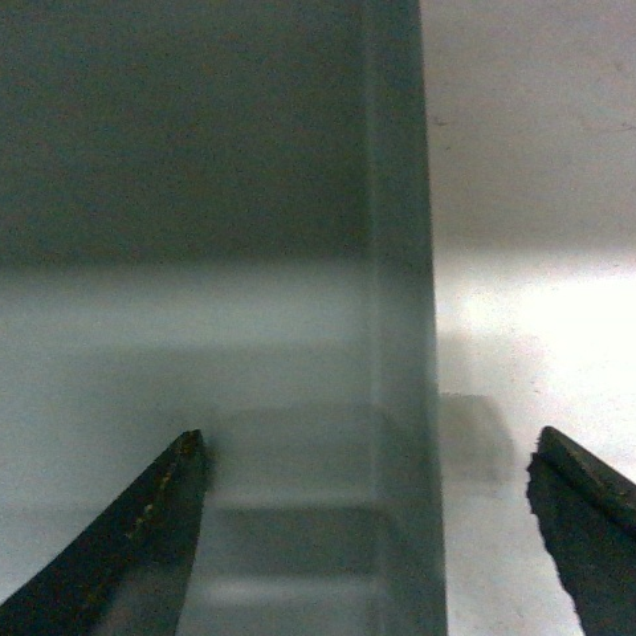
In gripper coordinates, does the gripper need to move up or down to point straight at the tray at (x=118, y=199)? You'd move up.
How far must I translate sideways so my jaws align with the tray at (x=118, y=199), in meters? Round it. 0.05 meters left, approximately.
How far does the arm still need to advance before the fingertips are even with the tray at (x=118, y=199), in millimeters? Approx. 34 millimeters.
